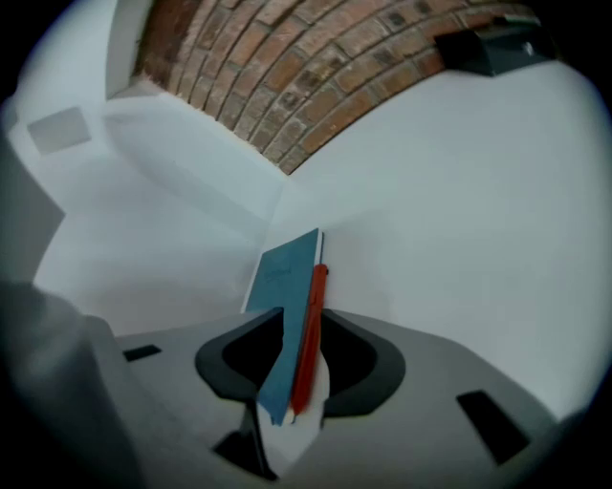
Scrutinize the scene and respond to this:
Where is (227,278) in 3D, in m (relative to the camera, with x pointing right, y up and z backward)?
(-0.174, -0.088, -0.297)

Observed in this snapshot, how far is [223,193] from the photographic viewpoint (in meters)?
0.327

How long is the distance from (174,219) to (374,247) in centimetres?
36.2

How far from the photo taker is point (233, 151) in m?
0.361

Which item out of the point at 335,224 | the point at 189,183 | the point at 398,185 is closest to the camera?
the point at 398,185

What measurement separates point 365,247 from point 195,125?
0.522 metres

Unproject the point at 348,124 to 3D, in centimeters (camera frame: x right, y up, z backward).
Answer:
(11.3, 29.7, -30.7)

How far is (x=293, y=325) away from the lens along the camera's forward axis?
132 millimetres

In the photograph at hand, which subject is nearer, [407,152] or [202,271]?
[407,152]

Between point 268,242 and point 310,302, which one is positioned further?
point 268,242

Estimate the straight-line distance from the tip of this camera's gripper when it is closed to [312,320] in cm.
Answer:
3.0

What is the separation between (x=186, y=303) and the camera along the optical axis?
0.230 meters

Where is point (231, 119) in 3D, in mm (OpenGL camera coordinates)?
(-213, 351, -325)

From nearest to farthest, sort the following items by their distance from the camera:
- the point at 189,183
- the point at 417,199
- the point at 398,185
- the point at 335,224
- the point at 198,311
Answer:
the point at 417,199 → the point at 398,185 → the point at 335,224 → the point at 198,311 → the point at 189,183

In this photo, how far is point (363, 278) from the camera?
12.1 cm

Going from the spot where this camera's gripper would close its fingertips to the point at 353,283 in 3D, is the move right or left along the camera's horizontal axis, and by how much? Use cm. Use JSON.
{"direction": "right", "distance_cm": 5.2}

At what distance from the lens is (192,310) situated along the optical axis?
0.234 m

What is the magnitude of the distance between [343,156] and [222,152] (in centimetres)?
32.8

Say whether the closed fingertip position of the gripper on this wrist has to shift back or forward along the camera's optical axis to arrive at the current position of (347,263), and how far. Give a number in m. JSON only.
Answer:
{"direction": "forward", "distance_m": 0.035}

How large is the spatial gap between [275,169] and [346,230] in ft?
1.286

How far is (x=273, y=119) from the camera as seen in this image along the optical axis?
323 millimetres

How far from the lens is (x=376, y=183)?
0.160 metres

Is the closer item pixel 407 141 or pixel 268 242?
pixel 407 141

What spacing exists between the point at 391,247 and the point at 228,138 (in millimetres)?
495

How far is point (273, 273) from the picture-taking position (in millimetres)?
210

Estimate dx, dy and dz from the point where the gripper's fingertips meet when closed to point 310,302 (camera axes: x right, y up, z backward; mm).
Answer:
(12, -8, -26)

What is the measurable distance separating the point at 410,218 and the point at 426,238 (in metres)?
0.024
